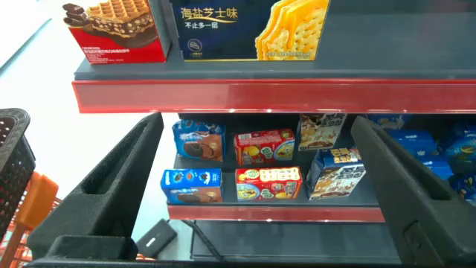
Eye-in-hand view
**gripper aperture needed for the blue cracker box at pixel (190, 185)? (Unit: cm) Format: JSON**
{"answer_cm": 8.7}

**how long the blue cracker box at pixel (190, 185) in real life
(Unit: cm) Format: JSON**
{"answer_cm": 13.9}

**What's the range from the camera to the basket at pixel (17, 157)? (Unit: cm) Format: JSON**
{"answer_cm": 31.0}

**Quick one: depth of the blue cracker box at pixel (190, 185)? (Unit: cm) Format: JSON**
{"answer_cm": 57.4}

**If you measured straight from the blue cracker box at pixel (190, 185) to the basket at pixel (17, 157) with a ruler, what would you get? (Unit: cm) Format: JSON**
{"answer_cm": 32.8}

